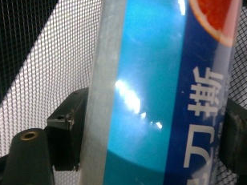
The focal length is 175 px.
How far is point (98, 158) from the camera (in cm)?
6.3
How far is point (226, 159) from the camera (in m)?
0.074
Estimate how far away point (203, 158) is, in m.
0.062
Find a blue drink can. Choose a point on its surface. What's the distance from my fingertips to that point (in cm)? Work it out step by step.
Where the fingertips would meet: at (142, 103), depth ≈ 11.2 cm
Blue drink can: at (167, 88), depth ≈ 5.5 cm
Ahead = object depth - fingertip depth = 5.5 - 11.2 = -5.7 cm
Right of the fingertips ≈ 0.4 cm
Down from the fingertips ≈ -0.8 cm
Distance = √(ahead² + right² + down²) = √((-5.7)² + 0.4² + (-0.8)²) = 5.8 cm
